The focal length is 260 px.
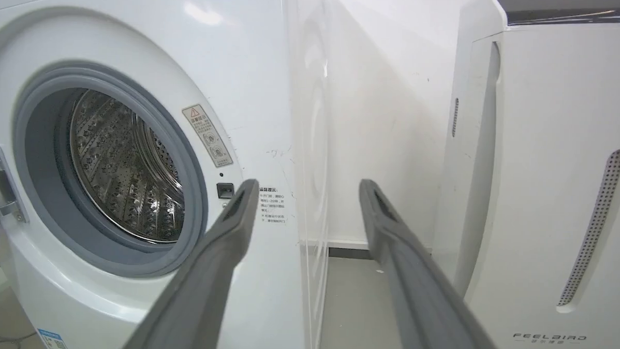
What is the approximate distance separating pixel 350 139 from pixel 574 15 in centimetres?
52.4

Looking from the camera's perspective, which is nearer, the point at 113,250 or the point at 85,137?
the point at 113,250

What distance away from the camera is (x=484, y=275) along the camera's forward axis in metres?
0.474

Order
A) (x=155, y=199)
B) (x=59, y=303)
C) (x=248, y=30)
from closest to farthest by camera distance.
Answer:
(x=248, y=30)
(x=59, y=303)
(x=155, y=199)

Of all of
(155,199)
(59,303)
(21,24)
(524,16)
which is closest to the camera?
(21,24)

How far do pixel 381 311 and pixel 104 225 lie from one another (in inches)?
27.81

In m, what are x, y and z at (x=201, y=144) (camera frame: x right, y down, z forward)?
(-0.138, -0.038, 0.318)

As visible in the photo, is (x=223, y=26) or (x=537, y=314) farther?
(x=537, y=314)

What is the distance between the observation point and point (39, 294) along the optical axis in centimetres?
46.0

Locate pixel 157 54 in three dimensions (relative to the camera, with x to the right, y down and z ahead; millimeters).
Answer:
(-176, -138, 284)

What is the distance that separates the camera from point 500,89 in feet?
1.252

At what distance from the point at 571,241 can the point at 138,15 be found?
2.307ft

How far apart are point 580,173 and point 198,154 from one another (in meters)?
0.562

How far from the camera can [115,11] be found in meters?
0.263

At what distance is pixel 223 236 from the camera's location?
0.080 m

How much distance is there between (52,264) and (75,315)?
109mm

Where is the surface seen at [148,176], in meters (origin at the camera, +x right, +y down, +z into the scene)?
(-0.410, 0.006, 0.635)

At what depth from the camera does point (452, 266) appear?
55.5cm

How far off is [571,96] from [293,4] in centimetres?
40.7

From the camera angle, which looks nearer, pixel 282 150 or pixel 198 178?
pixel 282 150

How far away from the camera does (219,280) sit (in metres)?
0.072

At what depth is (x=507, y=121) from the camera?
15.12 inches

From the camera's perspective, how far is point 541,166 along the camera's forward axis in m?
0.392
